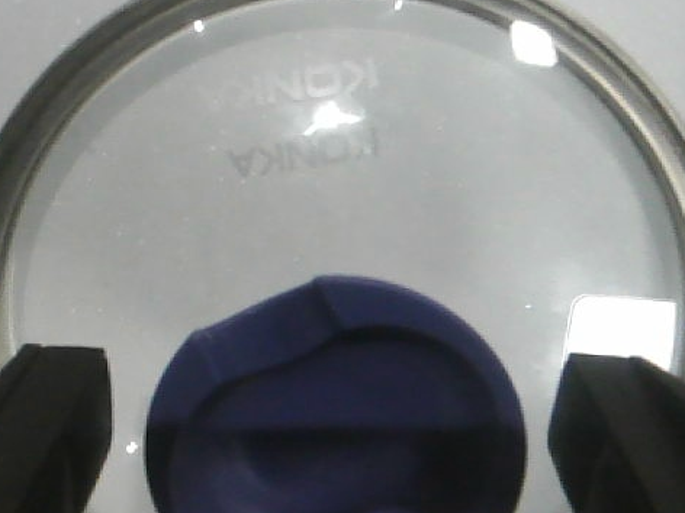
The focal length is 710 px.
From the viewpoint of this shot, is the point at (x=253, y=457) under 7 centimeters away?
Nope.
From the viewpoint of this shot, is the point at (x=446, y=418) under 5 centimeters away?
Nope.
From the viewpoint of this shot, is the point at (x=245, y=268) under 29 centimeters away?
Yep.
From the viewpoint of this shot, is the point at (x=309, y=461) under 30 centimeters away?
Yep.
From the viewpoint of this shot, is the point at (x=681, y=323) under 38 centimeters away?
Yep.
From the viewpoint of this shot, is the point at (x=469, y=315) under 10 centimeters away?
Nope.
